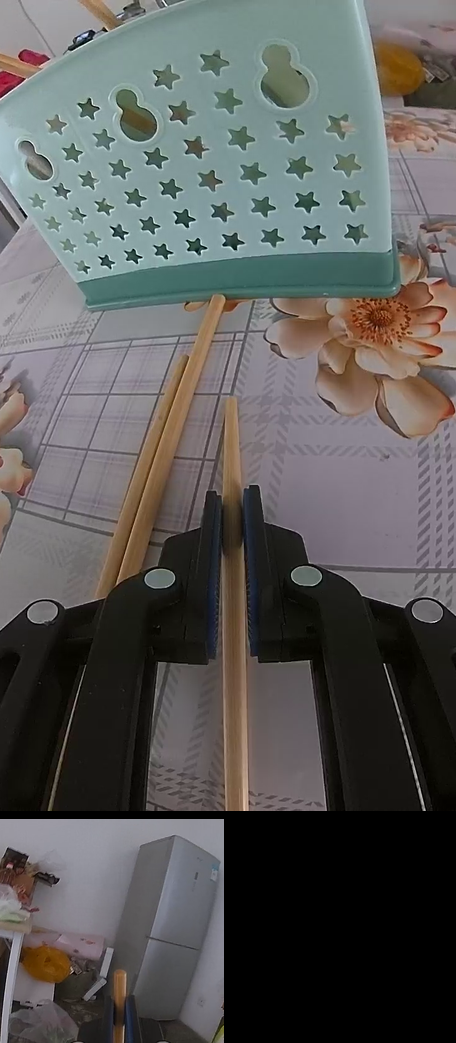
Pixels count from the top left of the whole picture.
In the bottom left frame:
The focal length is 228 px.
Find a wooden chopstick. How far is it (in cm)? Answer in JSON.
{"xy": [119, 985], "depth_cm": 13.1}
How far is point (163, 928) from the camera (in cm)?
177.4
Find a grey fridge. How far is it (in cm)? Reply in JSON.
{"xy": [171, 926], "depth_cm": 179.2}
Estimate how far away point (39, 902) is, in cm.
191.8
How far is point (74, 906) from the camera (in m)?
2.04
